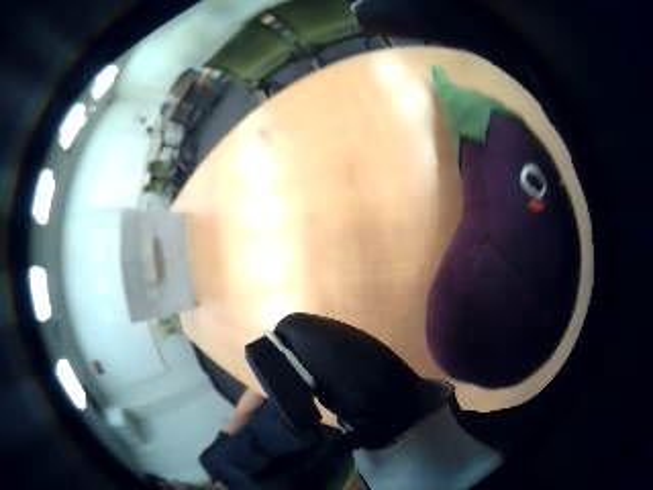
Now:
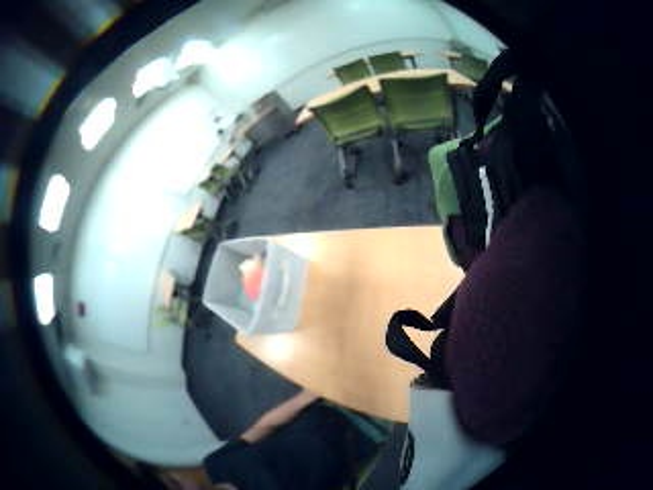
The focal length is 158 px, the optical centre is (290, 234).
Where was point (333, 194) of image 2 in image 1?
hidden
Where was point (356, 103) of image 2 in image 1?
[252, 39]
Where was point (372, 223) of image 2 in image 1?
hidden
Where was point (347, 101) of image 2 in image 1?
[241, 40]
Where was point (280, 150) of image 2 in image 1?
[210, 120]
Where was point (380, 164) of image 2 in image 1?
hidden
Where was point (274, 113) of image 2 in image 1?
[193, 87]
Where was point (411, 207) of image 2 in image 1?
hidden
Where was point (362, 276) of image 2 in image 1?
[224, 221]
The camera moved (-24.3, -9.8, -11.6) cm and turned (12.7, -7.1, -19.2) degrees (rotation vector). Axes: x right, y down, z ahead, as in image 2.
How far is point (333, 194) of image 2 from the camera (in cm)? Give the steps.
Same point in image 1: hidden, so can't triangulate
Estimated depth: about 152.8 cm
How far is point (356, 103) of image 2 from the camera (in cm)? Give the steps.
Same point in image 1: (252, 39)
Lens distortion: too large to triangulate
Estimated depth: about 82.4 cm
